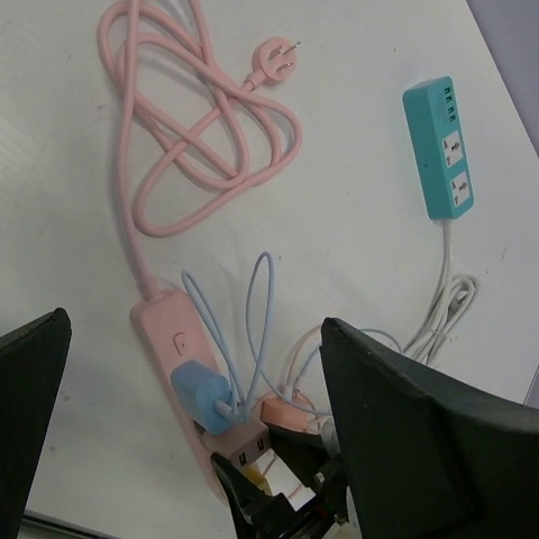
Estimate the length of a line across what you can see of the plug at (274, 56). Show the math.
Real size ≈ 3.9 cm
Endpoints: (269, 84), (279, 37)
Size in pixels = √((279 − 269)² + (84 − 37)²) = 48 px
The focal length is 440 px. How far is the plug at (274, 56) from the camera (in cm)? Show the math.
Distance from the camera = focal length × real size / size in pixels = 440 × 3.9 / 48 = 35.8 cm
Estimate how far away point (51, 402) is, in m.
0.134
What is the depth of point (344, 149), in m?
0.451
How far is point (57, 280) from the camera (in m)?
0.314
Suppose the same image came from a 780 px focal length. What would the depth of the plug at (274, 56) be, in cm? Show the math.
Distance from the camera = focal length × real size / size in pixels = 780 × 3.9 / 48 = 63.4 cm
